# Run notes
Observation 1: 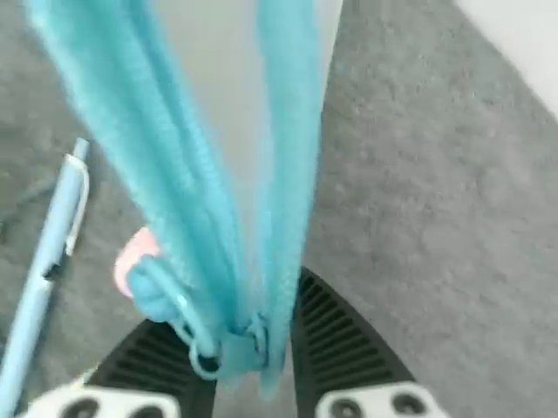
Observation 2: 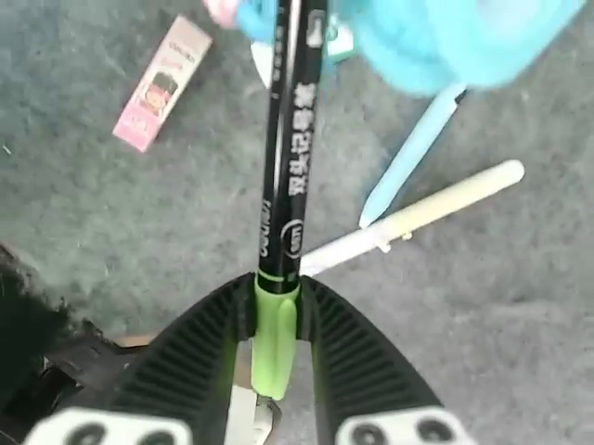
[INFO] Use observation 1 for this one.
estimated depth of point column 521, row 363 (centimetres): 31.0
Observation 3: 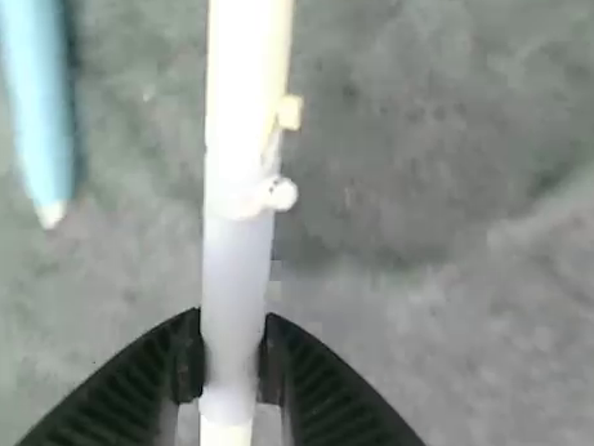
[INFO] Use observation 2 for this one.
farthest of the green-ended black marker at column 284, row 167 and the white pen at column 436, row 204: white pen
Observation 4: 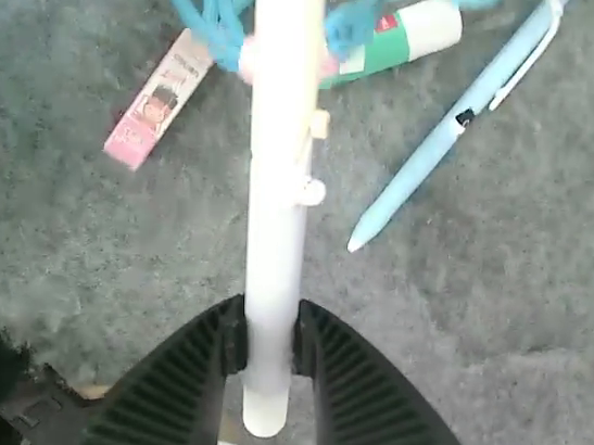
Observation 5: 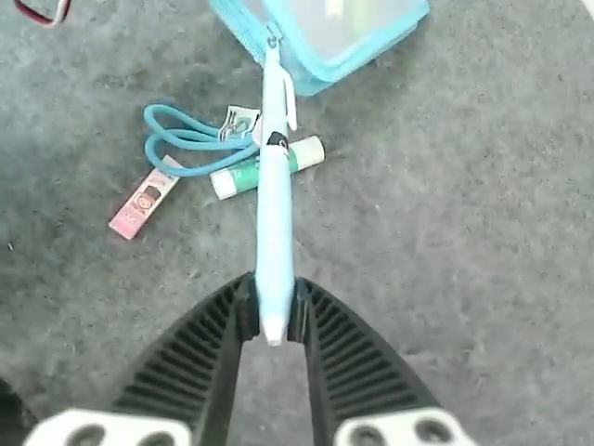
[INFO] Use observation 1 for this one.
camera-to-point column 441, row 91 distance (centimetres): 30.4
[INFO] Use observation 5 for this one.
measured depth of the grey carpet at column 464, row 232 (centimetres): 34.3
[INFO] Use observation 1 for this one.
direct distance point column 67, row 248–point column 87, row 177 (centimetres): 3.8
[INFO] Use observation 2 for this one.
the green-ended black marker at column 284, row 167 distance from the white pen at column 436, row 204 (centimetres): 13.2
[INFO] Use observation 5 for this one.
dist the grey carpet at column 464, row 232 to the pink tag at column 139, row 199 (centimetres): 24.9
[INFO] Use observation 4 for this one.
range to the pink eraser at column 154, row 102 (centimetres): 20.0
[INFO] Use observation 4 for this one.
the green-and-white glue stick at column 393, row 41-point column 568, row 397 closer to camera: green-and-white glue stick at column 393, row 41
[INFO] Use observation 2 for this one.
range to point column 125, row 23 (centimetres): 18.4
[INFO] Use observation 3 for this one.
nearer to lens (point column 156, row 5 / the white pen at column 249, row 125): white pen at column 249, row 125
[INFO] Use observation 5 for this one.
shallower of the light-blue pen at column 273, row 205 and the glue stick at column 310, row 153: light-blue pen
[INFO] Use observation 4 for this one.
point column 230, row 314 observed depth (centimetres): 12.1
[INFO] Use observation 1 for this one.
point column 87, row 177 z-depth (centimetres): 20.4
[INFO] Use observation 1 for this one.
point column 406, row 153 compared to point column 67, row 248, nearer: point column 67, row 248
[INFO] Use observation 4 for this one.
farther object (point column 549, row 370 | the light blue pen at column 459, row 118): point column 549, row 370
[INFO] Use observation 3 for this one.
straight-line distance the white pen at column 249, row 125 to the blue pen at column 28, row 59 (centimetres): 6.5
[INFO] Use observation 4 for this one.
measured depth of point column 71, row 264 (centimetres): 23.5
